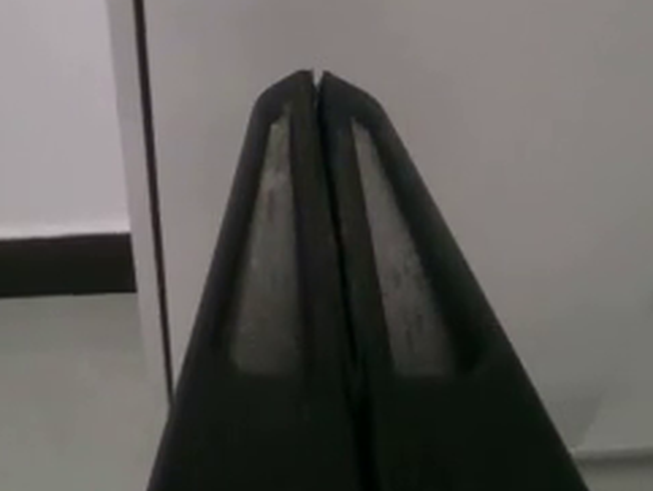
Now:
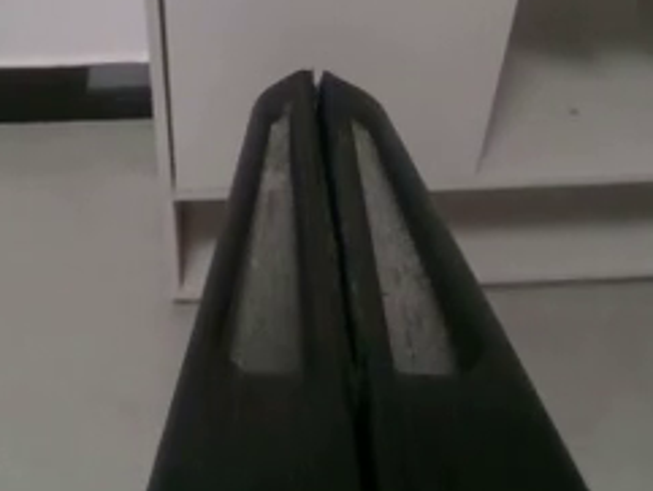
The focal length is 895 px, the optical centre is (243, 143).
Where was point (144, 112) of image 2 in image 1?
[136, 288]
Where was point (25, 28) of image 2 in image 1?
out of view
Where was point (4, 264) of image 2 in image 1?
out of view
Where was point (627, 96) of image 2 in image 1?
out of view
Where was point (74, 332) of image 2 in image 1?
out of view
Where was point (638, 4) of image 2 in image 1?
out of view
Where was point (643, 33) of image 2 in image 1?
out of view
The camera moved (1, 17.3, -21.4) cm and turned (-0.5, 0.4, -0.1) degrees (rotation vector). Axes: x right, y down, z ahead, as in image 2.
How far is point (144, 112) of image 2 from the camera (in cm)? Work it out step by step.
Same point in image 1: (136, 288)
Lens distortion: small
Corrected for the turn = (136, 288) rotated by (0.5, -0.4, 0.1) degrees = (130, 280)
Parallax in y = 280 − 112 = 168 px
Pixels from centre = 280 − 143 = 137 px
Depth = (focal length × move down − pixels from centre × move ahead) / parallax = (895 × 17.3 − 137 × (-21.4)) / 168 = (15483.5 − (-2931.8)) / 168 = 18415.3 / 168 = 109.6 cm
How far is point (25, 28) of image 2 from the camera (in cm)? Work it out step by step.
Same point in image 1: out of view, so can't triangulate
Depth by eye ≈ 104.1 cm
